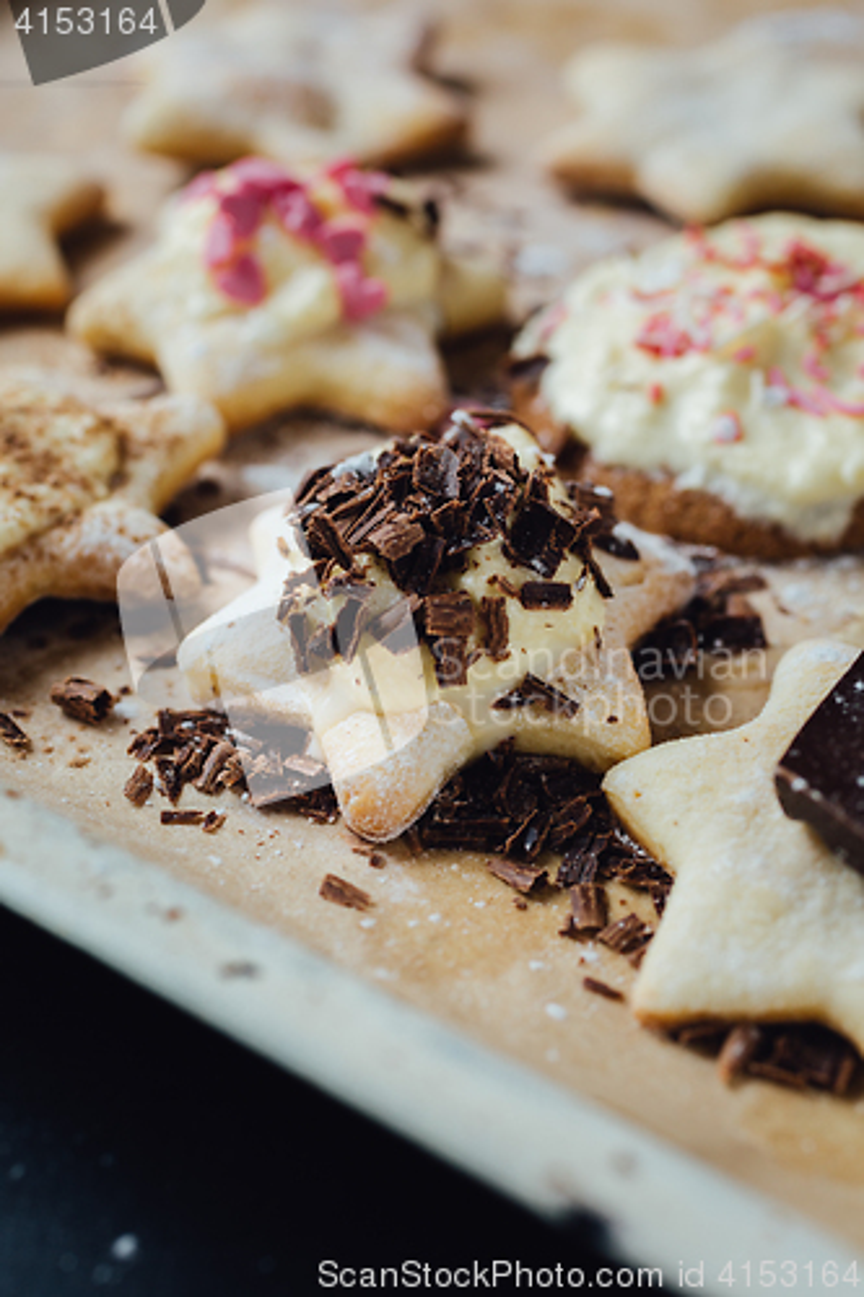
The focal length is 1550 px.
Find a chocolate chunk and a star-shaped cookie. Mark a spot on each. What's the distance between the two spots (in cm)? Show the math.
Chocolate chunk: pixel (535, 699), depth ≈ 19.7 cm
Star-shaped cookie: pixel (439, 631), depth ≈ 19.1 cm
Difference across the image ≈ 1.5 cm
Depth difference = 19.7 − 19.1 = 0.6 cm
Straight-line distance = √(difference across the image² + depth difference²) = √(1.5² + 0.6²) = 1.6 cm
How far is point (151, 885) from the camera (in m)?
0.169
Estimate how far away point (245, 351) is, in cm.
26.1
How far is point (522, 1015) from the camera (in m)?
0.173
